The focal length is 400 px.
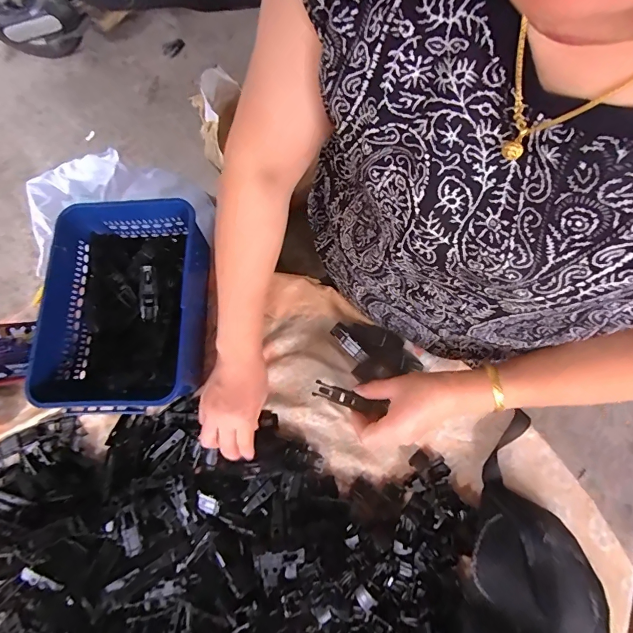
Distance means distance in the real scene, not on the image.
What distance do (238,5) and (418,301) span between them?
1.446 metres

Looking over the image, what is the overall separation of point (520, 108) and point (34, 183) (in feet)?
2.988

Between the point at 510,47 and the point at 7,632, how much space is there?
691 mm

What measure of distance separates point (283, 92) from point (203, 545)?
18.71 inches

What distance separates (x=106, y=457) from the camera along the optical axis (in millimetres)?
521

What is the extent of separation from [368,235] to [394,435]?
0.205 meters

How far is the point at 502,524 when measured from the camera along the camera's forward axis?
1.455 feet

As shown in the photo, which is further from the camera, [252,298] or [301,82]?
[252,298]

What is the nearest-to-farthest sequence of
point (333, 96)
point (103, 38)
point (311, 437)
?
point (333, 96)
point (311, 437)
point (103, 38)

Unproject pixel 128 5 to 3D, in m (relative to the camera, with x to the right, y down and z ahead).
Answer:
(-0.597, -0.992, 1.227)

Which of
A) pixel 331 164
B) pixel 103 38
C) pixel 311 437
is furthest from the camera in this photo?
pixel 103 38

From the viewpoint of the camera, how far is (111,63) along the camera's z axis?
57.88 inches

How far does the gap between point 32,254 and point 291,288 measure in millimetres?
1257

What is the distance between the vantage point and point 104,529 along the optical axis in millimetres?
484

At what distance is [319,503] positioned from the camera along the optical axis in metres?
0.477

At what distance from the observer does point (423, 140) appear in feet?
0.747

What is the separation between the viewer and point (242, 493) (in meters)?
0.494

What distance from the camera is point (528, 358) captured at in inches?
15.20

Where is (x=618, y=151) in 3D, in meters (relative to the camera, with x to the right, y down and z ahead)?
(0.147, -0.080, 0.182)

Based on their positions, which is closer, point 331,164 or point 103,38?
point 331,164

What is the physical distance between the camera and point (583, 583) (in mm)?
422

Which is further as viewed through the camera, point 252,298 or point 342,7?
point 252,298

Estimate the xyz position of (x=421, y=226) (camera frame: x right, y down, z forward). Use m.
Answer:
(0.071, -0.061, 0.259)
